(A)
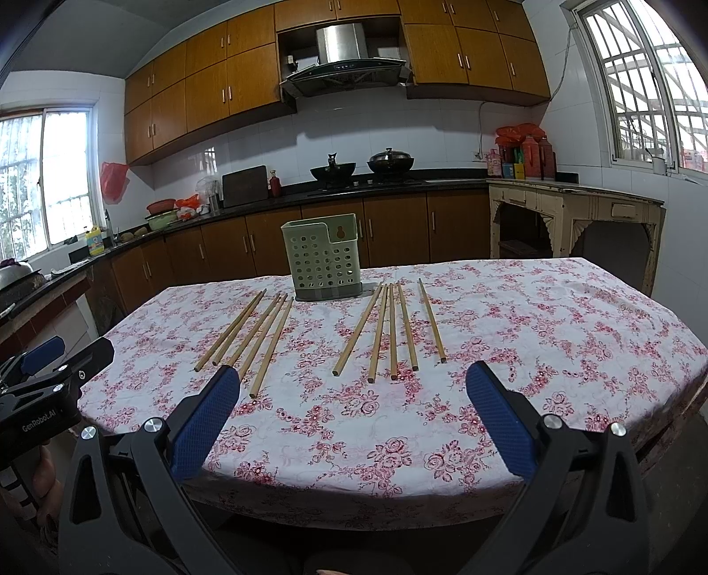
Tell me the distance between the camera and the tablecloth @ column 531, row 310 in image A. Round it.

~0.4 m

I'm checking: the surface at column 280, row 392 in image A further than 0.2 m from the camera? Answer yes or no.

yes

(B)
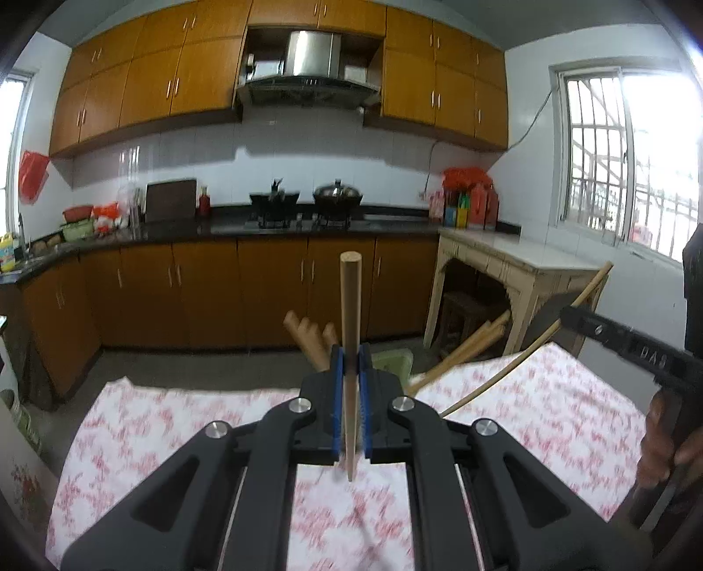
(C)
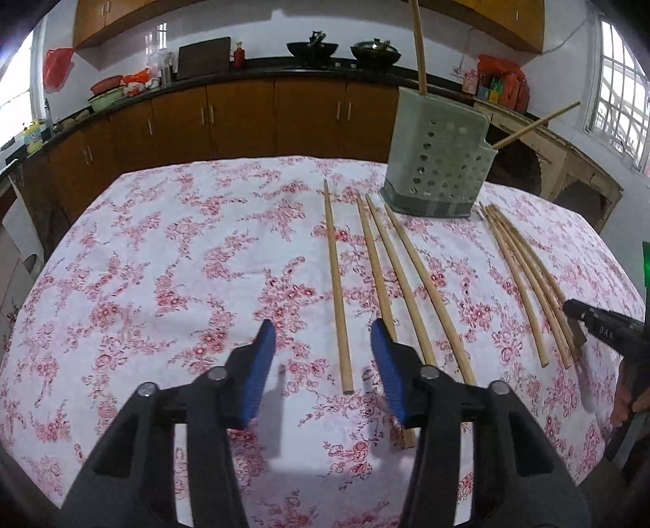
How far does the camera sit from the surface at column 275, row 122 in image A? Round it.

~1.9 m

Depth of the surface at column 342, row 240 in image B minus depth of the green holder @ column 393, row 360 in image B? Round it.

~1.1 m

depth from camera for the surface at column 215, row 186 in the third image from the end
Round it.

~2.1 m

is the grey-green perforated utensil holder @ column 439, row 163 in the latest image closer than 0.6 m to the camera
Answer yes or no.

yes

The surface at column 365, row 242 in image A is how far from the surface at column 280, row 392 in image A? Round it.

~1.4 m

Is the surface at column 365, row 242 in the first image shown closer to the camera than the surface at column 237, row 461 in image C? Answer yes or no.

no

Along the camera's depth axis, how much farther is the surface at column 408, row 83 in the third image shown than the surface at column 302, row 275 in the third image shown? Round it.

~0.8 m

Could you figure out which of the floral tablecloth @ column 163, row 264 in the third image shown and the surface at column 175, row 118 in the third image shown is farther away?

the surface at column 175, row 118 in the third image shown

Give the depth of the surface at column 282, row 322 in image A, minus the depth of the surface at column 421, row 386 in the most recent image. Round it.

0.4 m

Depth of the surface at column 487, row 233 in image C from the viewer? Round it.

~0.3 m

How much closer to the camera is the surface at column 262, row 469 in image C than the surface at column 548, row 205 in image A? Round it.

0.7 m

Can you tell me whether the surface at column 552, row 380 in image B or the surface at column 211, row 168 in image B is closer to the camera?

the surface at column 552, row 380 in image B

